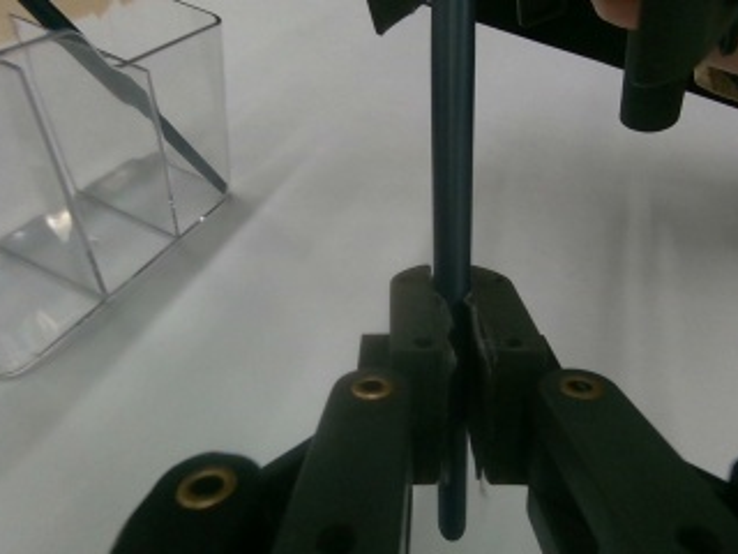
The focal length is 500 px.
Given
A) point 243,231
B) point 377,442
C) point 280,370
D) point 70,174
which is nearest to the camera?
point 377,442

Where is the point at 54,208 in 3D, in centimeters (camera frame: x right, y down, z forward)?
(-9.7, -2.1, 16.1)

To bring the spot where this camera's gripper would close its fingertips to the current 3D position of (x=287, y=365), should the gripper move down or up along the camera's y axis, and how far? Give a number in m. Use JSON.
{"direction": "down", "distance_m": 0.027}

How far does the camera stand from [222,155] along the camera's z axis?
232mm

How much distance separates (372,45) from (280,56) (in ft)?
0.264

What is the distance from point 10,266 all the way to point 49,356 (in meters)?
0.043

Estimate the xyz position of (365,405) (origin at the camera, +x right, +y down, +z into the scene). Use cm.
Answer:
(0.0, 1.7, 6.6)

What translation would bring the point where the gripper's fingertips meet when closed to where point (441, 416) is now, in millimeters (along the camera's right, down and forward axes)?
(-6, 13, -39)

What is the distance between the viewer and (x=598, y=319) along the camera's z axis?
0.763 ft

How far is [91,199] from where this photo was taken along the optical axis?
0.172 m

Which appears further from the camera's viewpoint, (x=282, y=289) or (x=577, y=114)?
(x=577, y=114)

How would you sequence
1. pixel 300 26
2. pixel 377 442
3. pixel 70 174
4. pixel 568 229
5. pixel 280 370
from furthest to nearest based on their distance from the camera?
pixel 300 26, pixel 568 229, pixel 280 370, pixel 70 174, pixel 377 442

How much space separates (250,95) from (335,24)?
0.464 ft

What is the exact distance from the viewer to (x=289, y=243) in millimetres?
239

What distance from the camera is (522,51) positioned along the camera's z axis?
17.32 inches

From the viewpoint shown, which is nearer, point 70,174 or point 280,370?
point 70,174

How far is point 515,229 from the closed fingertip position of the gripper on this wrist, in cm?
17.3

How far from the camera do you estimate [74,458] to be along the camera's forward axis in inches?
6.36

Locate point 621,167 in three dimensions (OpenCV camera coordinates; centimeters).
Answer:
(17.2, -7.5, 33.0)

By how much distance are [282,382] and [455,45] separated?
14.4 centimetres

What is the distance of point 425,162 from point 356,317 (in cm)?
12.8

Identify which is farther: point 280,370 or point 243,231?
point 243,231

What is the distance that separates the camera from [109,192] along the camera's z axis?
0.585ft

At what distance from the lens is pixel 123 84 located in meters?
0.164

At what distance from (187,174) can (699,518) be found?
0.686 ft

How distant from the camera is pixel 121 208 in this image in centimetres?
18.7

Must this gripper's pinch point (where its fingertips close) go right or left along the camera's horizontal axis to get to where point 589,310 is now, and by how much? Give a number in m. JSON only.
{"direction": "right", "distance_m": 0.090}
